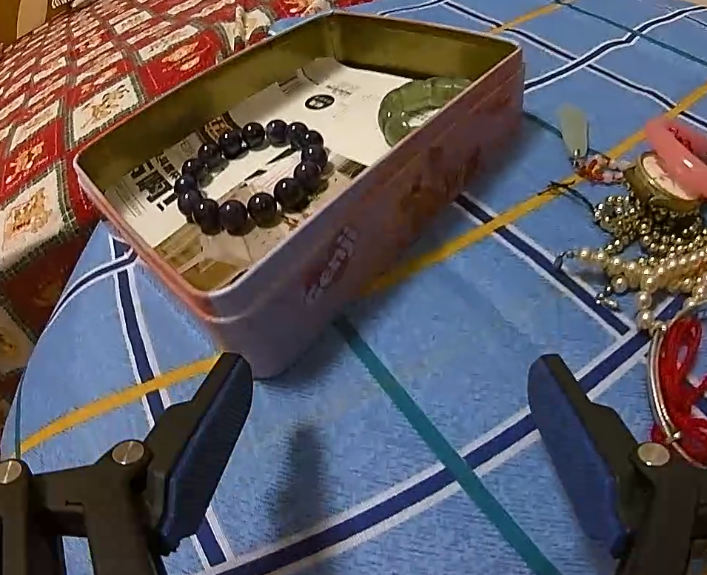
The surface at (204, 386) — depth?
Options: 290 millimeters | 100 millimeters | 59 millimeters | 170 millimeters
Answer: 100 millimeters
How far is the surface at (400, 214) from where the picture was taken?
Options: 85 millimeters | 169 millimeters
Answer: 169 millimeters
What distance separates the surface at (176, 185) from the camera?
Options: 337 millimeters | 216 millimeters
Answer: 216 millimeters
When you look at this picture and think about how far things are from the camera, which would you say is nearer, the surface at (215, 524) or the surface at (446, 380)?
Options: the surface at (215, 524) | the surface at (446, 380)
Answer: the surface at (215, 524)
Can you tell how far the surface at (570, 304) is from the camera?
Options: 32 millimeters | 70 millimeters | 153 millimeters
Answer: 153 millimeters
